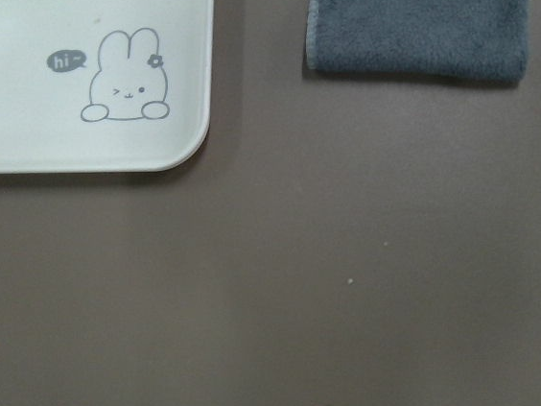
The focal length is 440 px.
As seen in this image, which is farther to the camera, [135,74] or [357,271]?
[135,74]

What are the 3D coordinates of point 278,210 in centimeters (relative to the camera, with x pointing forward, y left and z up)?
(26.1, -0.5, -0.5)

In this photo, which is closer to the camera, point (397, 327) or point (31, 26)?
point (397, 327)

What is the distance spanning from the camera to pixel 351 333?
0.243 metres

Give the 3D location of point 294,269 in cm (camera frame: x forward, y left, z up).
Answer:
(25.4, -1.4, -3.8)

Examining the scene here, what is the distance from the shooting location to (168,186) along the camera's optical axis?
0.275 m

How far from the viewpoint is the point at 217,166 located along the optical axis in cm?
27.2

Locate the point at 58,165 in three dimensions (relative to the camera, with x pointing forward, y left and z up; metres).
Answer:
(0.283, 0.135, 0.024)

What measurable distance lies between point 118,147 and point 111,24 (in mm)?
87

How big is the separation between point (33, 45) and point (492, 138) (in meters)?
0.303

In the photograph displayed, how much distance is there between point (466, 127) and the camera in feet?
0.823

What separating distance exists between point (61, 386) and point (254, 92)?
0.697 feet

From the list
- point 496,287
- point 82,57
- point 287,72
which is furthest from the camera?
point 82,57

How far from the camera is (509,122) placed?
0.812 feet

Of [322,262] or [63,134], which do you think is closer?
[322,262]

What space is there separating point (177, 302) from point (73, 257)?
0.075m

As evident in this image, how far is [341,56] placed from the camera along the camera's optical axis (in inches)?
10.06

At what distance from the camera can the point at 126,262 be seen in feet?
0.891

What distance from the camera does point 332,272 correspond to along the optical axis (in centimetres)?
25.0

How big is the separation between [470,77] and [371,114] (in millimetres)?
57

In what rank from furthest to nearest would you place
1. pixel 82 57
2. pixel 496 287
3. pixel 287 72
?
pixel 82 57 → pixel 287 72 → pixel 496 287

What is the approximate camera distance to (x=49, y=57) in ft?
0.995

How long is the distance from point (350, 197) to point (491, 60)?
106 millimetres
